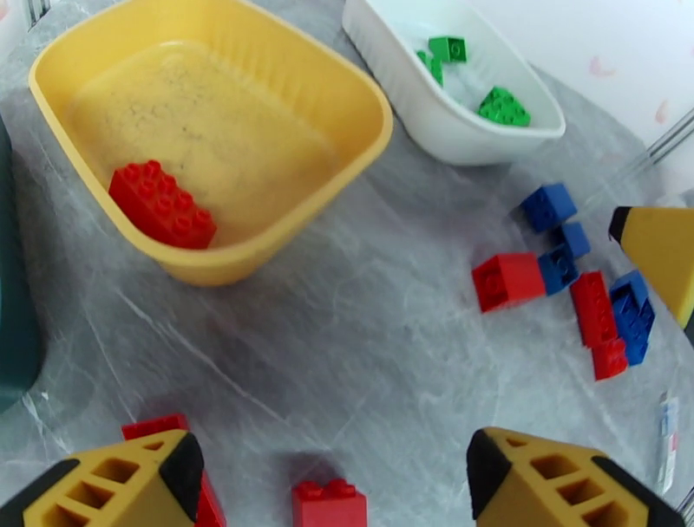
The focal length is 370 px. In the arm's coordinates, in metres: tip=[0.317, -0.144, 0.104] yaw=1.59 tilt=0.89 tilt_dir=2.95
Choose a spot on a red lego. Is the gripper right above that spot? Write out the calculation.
Red lego: at (507, 281)
Going straight down, the gripper lands at: (291, 431)
Error right in the image ≈ 0.127 m
Error up in the image ≈ 0.087 m
Image right, in the arm's axes = (cos(yaw), sin(yaw)) = (cos(1.59), sin(1.59)) = (-0.019, 1.000)
Image up, in the arm's axes = (-sin(yaw), cos(yaw)) = (-1.000, -0.019)
Move = error right × image right + error up × image up = 0.127 × (-0.019, 1.000) + 0.087 × (-1.000, -0.019) = (-0.089, 0.125) m
New position = tip + move = (0.317, -0.144) + (-0.089, 0.125) = (0.228, -0.019) m
Length of the move = √((-0.089)² + 0.125²) = 0.153 m
Lined up (within 0.02 m)? 0.153 ≥ 0.02, so no
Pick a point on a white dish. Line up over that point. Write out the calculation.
White dish: at (386, 29)
Going straight down, the gripper lands at: (291, 431)
Error right in the image ≈ 0.046 m
Error up in the image ≈ 0.275 m
Image right, in the arm's axes = (cos(yaw), sin(yaw)) = (cos(1.59), sin(1.59)) = (-0.019, 1.000)
Image up, in the arm's axes = (-sin(yaw), cos(yaw)) = (-1.000, -0.019)
Move = error right × image right + error up × image up = 0.046 × (-0.019, 1.000) + 0.275 × (-1.000, -0.019) = (-0.276, 0.041) m
New position = tip + move = (0.317, -0.144) + (-0.276, 0.041) = (0.041, -0.103) m
Length of the move = √((-0.276)² + 0.041²) = 0.279 m
Lined up before moving (within 0.02 m)? 0.279 ≥ 0.02, so no
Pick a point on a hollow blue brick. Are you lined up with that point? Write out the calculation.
Hollow blue brick: at (550, 205)
Going straight down, the gripper lands at: (291, 431)
Error right in the image ≈ 0.198 m
Error up in the image ≈ 0.159 m
Image right, in the arm's axes = (cos(yaw), sin(yaw)) = (cos(1.59), sin(1.59)) = (-0.019, 1.000)
Image up, in the arm's axes = (-sin(yaw), cos(yaw)) = (-1.000, -0.019)
Move = error right × image right + error up × image up = 0.198 × (-0.019, 1.000) + 0.159 × (-1.000, -0.019) = (-0.163, 0.195) m
New position = tip + move = (0.317, -0.144) + (-0.163, 0.195) = (0.154, 0.051) m
Length of the move = √((-0.163)² + 0.195²) = 0.254 m
Lined up (within 0.02 m)? 0.254 ≥ 0.02, so no
